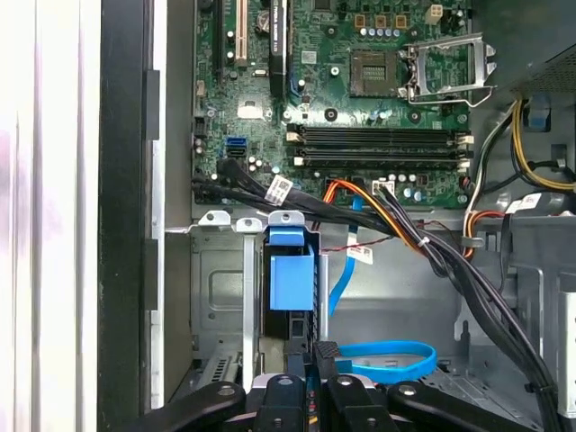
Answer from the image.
[request] What distance is the disk at (290, 288) from the camera at? In millimetres, please. No need to be exact.
[reply] Its depth is about 171mm.
[request] Does the spot at pixel (502, 272) sit beyond the 500mm mark from the camera?
[reply] No
[request] Is the spot at pixel (270, 19) nearer than 600mm to the camera or not?
[reply] Yes
[request] How distant is the spot at pixel (197, 136) from the spot at pixel (359, 65)? In millimetres, please. No need to be exact.
[reply] Around 155mm, point to point.
[request] Checking: how far is the spot at pixel (73, 337) from my camera right now? In millimetres, please. No need to be exact.
[reply] The spot at pixel (73, 337) sits about 325mm away.
[request] If you stretched a string from the disk at (290, 288) straight to the spot at pixel (502, 272), how long would it be? In millimetres, please. No need to be exact.
[reply] That's roughly 167mm.
[request] How far into the scene is the spot at pixel (328, 49), counting from the camera? In millimetres, please. No need to be exact.
[reply] 315mm from the camera.
[request] Work out how far the spot at pixel (432, 177) is from the camera's viewpoint. In millimetres, please. No need to be exact.
[reply] It's 316mm away.
